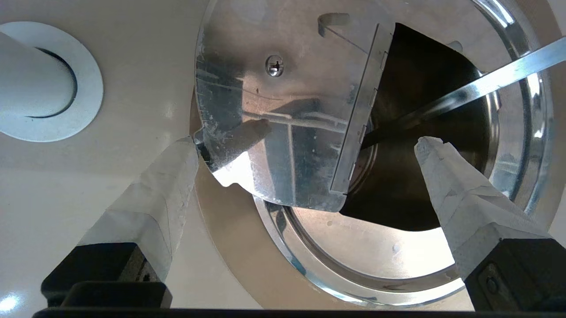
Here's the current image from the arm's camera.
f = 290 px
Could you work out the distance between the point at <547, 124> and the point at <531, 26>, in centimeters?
about 7 centimetres
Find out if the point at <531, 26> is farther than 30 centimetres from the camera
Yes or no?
no
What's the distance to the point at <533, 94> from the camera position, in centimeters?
about 21 centimetres
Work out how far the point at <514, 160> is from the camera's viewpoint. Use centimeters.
about 21 centimetres
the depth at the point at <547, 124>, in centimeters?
about 21 centimetres
